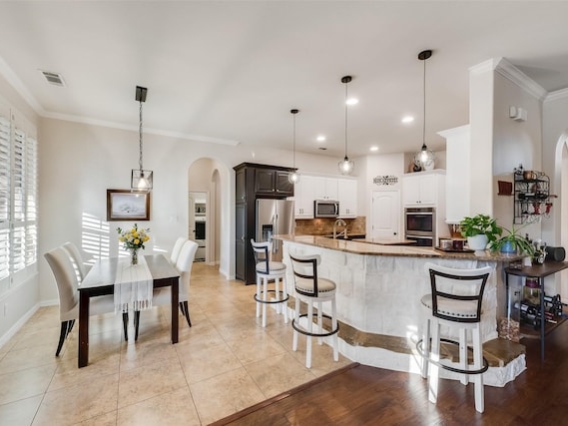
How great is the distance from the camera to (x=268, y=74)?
286 cm

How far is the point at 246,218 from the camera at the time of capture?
5.12m

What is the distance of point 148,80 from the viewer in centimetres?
299

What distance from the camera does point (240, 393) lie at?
207cm

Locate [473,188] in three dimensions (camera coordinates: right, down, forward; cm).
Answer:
(197, -26, 281)

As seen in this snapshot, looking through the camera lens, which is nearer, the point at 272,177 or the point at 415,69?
the point at 415,69

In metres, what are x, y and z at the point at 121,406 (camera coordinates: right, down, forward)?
(-1.18, 1.40, 1.92)

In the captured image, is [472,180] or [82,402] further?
[472,180]

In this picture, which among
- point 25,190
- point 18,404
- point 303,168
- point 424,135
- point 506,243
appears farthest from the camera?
point 303,168

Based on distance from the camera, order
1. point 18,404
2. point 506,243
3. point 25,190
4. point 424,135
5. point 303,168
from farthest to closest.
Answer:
point 303,168
point 424,135
point 25,190
point 506,243
point 18,404

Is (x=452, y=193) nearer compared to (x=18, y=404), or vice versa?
(x=18, y=404)

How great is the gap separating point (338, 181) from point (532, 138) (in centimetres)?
377

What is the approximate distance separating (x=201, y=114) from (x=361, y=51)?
251cm

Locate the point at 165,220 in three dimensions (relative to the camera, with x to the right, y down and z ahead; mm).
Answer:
(-2161, 147, 4835)

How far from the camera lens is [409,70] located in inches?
109

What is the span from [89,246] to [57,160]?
1.41 meters

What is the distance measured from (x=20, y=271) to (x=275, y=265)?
3141 mm

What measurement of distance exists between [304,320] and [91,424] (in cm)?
206

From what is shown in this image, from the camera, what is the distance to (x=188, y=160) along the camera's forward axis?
16.7ft

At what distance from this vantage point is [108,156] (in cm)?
441

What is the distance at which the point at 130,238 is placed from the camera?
3291 mm

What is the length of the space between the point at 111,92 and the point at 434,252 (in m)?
4.04

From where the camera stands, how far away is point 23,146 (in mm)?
3326
